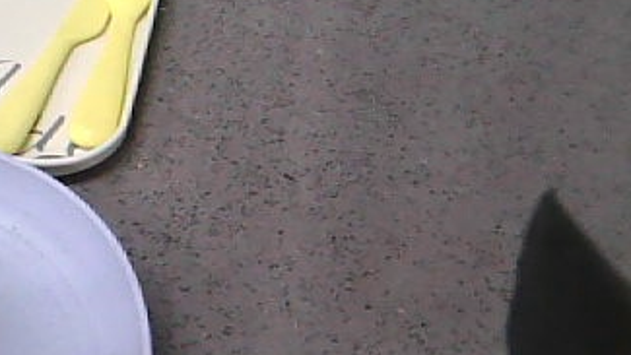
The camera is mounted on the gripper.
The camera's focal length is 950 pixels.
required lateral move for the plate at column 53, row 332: left
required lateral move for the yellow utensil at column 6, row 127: left
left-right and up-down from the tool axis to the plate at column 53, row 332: left 5.8 cm, down 13.8 cm
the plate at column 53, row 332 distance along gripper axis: 18.4 cm
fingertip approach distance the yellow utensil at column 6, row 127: 28.9 cm
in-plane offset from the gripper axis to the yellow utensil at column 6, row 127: left 9.4 cm, down 10.8 cm
